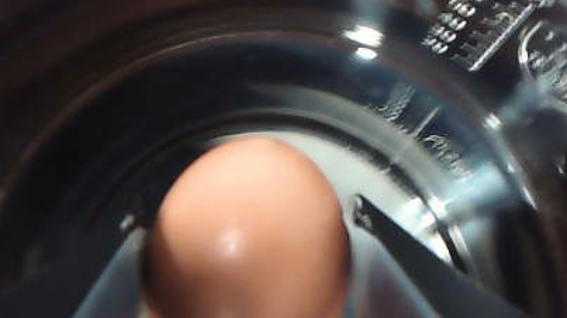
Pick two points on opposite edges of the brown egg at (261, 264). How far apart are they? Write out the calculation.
Real span ≈ 3.9 cm
Endpoints: (144, 285), (348, 249)
Span in the image = √((348 - 144)² + (285 - 249)²) = 207 px
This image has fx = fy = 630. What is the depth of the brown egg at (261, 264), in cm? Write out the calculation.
Distance = focal length × real span / span in the image = 630 × 3.9 / 207 = 11.9 cm
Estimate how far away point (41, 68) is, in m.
0.19
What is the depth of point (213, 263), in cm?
10.9
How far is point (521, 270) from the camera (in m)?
0.20
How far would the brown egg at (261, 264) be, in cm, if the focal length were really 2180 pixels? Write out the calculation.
Distance = focal length × real span / span in the image = 2180 × 3.9 / 207 = 41.1 cm
